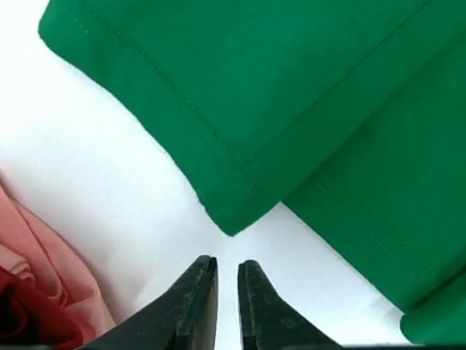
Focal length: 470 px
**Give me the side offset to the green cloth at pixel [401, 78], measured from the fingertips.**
54 mm right

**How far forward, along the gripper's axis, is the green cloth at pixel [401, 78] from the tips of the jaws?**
40 mm

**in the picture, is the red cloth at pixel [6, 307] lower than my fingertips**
yes

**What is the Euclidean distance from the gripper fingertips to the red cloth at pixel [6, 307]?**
93 mm

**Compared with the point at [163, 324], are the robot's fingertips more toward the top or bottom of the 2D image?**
top

